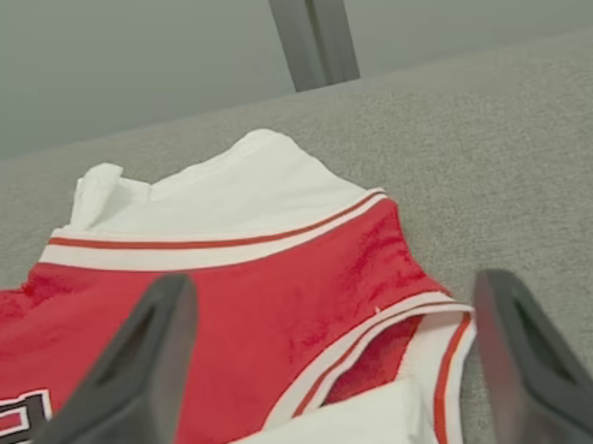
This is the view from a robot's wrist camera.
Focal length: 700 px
- the point at <217, 17> distance from lens: 74.0 cm
- the point at <364, 263> distance from lens: 27.1 cm
- the point at <7, 108> distance from lens: 80.9 cm
- the point at <41, 347> distance from lens: 27.4 cm
- the point at <140, 137> distance from lens: 46.9 cm
